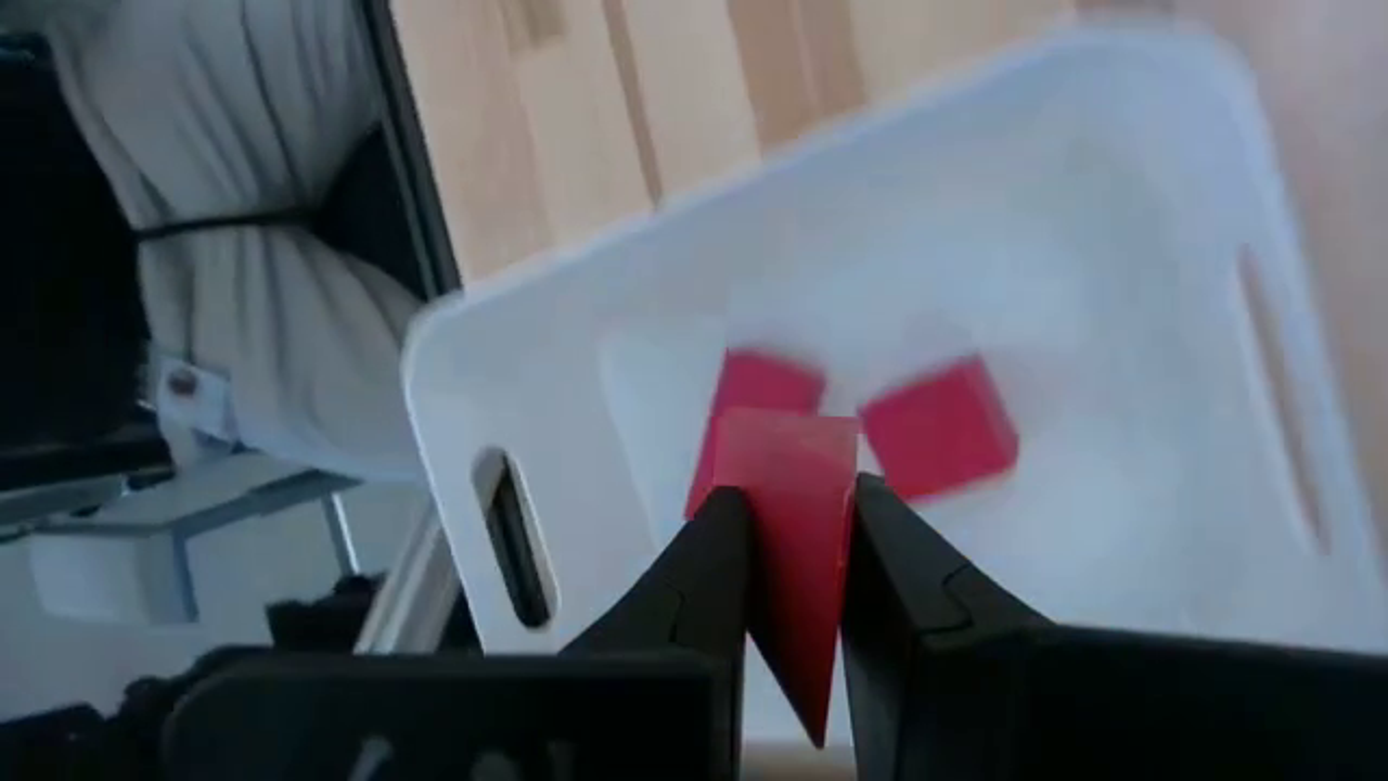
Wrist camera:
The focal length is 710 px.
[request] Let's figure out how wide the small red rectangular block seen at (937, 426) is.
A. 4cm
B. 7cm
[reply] A
